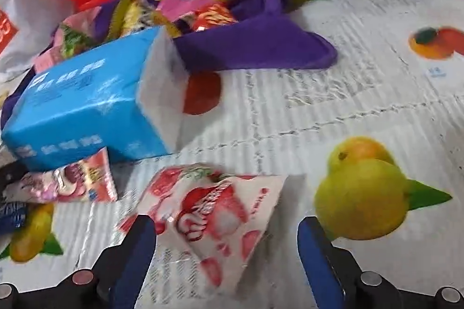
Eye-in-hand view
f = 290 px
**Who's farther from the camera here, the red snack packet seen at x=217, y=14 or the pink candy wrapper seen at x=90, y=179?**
red snack packet

